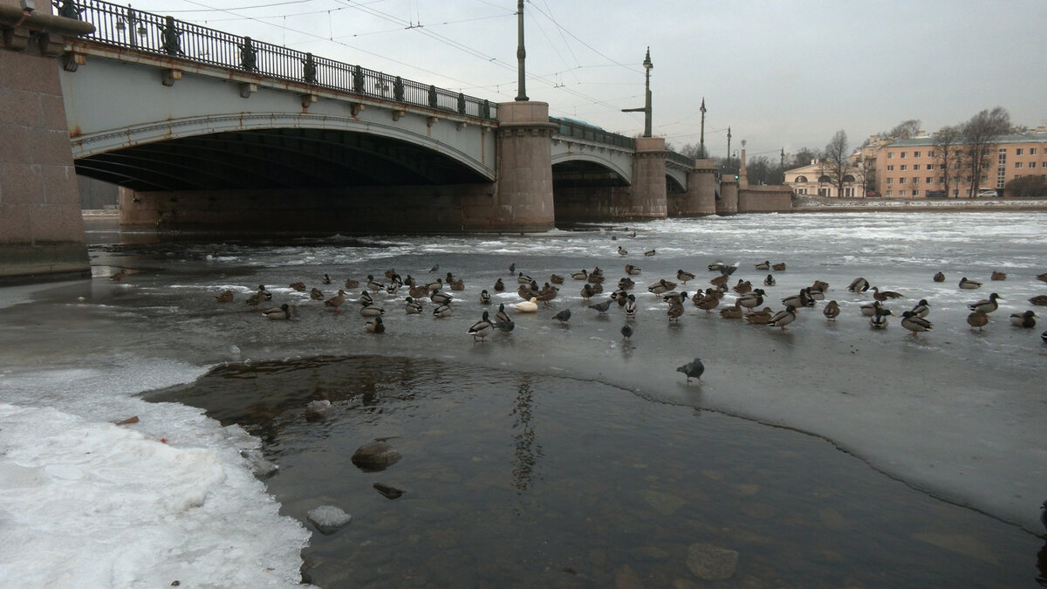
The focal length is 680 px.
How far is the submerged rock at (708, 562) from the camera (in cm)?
365.0
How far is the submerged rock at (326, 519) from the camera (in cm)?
397.9
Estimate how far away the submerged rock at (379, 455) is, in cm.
489.8
